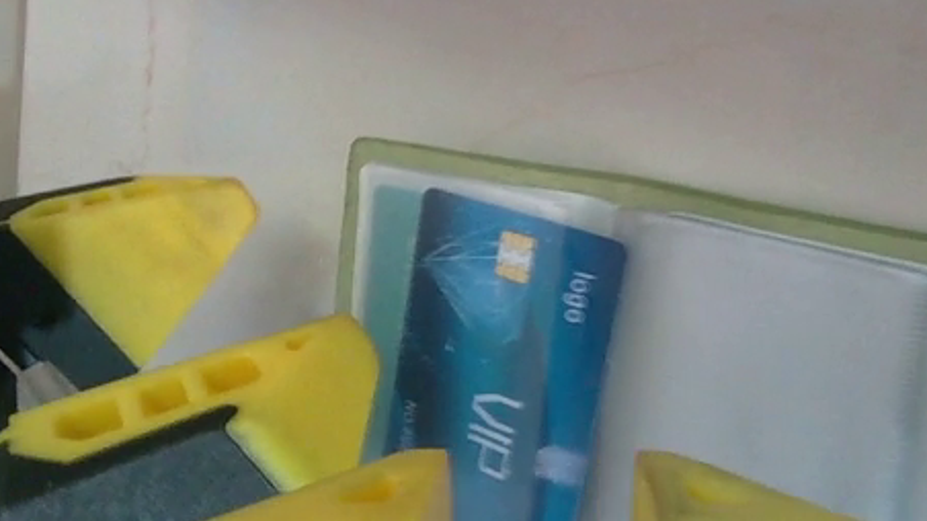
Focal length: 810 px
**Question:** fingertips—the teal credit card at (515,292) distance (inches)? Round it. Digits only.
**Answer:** 4

